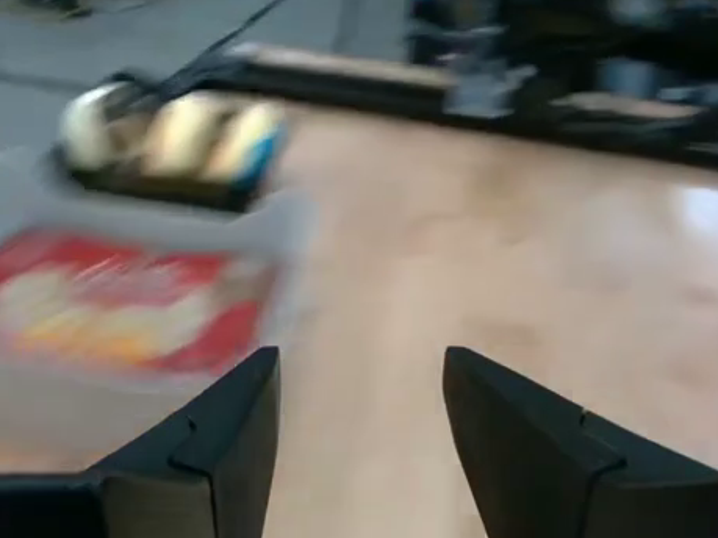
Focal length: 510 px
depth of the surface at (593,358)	0.32 meters
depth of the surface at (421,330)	0.32 meters
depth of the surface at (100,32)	3.35 meters
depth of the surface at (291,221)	0.28 meters
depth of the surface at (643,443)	0.07 meters
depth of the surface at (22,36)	3.15 meters
